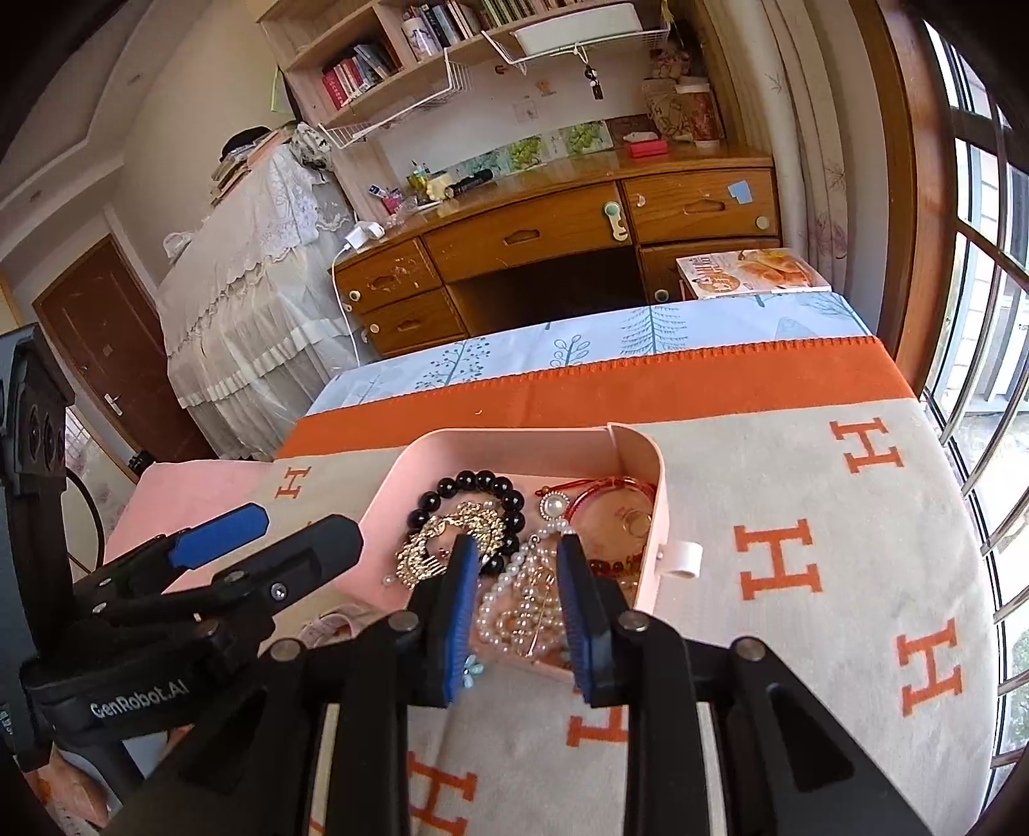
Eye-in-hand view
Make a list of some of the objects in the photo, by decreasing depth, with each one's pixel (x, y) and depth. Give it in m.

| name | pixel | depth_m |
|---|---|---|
| white lace cover | [283, 206] | 0.933 |
| wooden desk | [593, 233] | 0.766 |
| red box | [659, 146] | 0.678 |
| book | [776, 270] | 0.511 |
| pink jewelry box | [533, 459] | 0.254 |
| black bead bracelet | [511, 501] | 0.246 |
| red bracelet | [615, 568] | 0.194 |
| pearl necklace | [534, 627] | 0.191 |

